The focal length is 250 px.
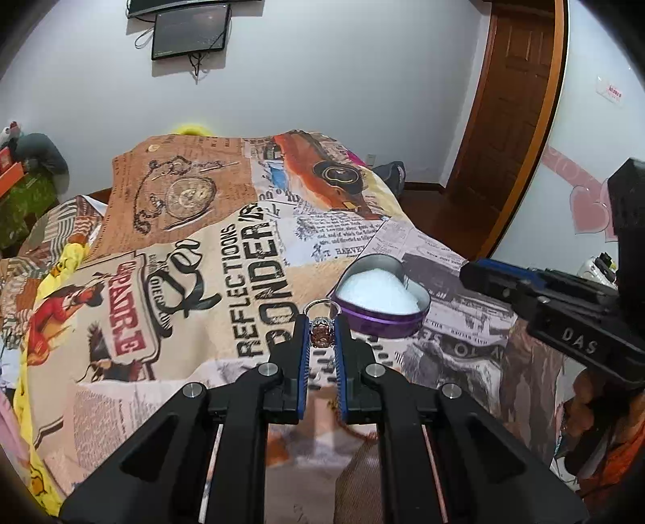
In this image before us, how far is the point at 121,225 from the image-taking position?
16.68 inches

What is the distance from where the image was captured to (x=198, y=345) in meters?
0.201

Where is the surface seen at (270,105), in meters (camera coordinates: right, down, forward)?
(-0.298, -0.890, 1.203)

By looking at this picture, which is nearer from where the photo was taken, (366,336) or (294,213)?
(366,336)

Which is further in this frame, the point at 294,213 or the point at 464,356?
the point at 294,213

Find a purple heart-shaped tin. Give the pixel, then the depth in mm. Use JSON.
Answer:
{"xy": [383, 318], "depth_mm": 220}

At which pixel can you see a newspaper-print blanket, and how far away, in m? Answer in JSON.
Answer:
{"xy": [201, 282], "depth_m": 0.258}

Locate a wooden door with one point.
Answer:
(508, 100)

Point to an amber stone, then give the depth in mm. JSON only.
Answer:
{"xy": [321, 332], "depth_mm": 121}

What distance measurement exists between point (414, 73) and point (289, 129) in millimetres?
995

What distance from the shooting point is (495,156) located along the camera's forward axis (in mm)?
1457

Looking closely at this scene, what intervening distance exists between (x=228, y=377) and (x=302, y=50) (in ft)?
4.992

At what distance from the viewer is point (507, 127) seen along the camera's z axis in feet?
4.147

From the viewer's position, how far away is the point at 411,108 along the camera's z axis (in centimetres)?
149.0

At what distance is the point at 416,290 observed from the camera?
0.836 ft

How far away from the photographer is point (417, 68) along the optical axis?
4.142 ft

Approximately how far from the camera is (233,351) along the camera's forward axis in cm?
19.8

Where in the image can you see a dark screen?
[189,30]

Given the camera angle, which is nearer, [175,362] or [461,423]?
[461,423]

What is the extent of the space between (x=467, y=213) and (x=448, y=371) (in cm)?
208.6

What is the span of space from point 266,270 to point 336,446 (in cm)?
20.9

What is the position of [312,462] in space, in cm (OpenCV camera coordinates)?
(-0.7, 14.1, 13.0)
